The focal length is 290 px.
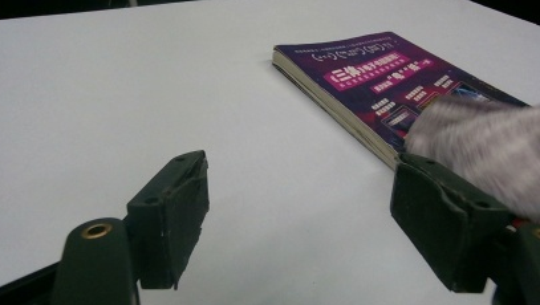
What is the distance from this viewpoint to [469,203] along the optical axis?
0.07m

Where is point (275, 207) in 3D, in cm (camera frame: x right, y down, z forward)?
(0.3, 3.3, 17.4)

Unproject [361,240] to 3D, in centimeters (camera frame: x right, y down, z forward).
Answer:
(5.2, 5.1, 16.4)

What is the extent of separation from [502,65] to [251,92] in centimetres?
32.2

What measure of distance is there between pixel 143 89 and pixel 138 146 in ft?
0.23

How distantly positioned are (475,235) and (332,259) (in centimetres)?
9.6

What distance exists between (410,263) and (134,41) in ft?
1.03

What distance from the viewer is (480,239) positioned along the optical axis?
0.220 feet

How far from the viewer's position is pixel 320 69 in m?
0.27

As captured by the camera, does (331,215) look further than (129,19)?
No

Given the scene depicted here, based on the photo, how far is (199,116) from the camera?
22.6 centimetres

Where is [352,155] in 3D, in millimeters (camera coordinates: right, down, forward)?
(61, 2, 212)

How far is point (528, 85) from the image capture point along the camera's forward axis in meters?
0.32

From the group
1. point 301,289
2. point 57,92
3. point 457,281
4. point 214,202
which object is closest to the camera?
point 457,281

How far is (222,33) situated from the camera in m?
0.33

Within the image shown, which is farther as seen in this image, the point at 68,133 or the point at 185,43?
the point at 185,43

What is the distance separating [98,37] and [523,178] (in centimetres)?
36.6

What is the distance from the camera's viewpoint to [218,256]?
14.9 centimetres

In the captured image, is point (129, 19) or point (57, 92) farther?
point (129, 19)

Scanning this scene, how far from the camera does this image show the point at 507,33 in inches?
17.12

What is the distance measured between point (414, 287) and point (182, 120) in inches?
7.31

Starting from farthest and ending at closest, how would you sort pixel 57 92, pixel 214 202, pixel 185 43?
pixel 185 43
pixel 57 92
pixel 214 202

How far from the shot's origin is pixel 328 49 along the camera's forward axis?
0.31m
